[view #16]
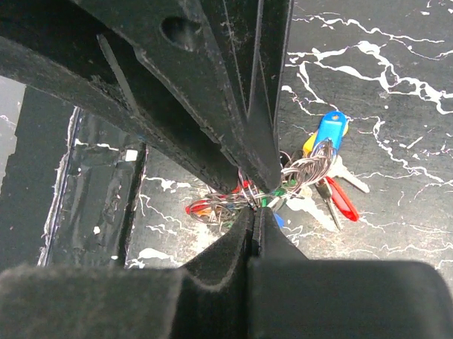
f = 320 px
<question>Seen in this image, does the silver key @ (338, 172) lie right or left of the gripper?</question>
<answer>right</answer>
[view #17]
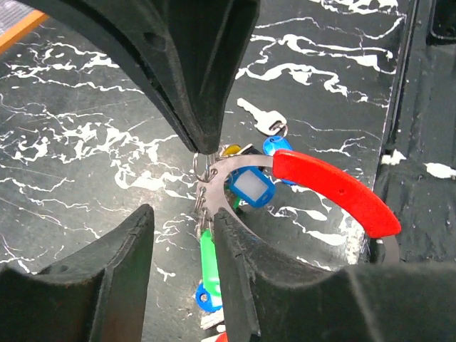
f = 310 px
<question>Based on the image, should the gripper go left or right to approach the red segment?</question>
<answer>right</answer>
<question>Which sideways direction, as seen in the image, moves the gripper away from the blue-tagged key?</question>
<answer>left</answer>
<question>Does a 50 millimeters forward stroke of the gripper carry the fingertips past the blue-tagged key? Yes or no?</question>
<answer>yes</answer>
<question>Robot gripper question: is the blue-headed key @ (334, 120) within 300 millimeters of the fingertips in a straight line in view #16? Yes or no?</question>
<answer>yes</answer>
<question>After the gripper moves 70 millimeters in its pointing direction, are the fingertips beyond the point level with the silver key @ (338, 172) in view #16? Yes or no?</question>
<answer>no</answer>
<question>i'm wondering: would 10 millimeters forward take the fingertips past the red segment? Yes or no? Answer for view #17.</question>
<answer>no</answer>
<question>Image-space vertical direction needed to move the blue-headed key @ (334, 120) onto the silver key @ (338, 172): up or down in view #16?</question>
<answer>down</answer>
